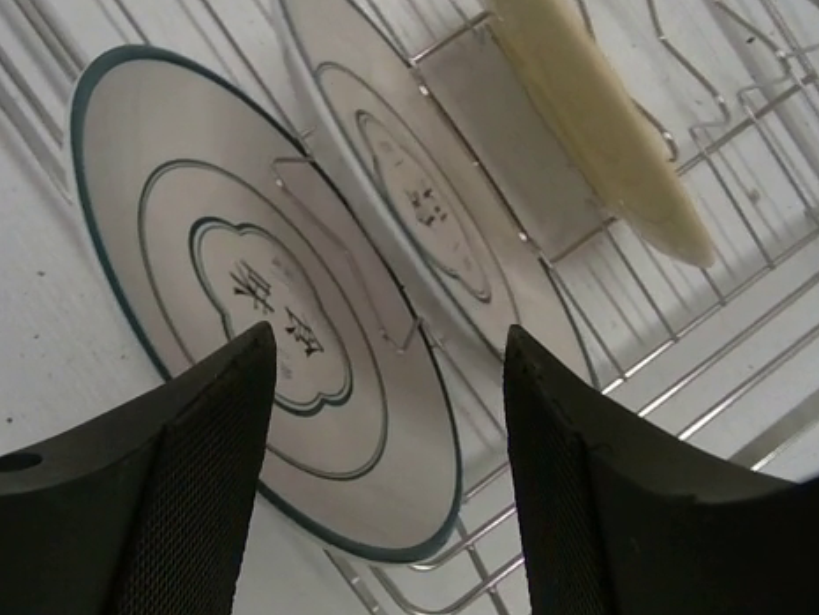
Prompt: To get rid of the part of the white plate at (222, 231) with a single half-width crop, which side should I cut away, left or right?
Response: left

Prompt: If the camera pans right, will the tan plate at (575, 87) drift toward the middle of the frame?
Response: yes

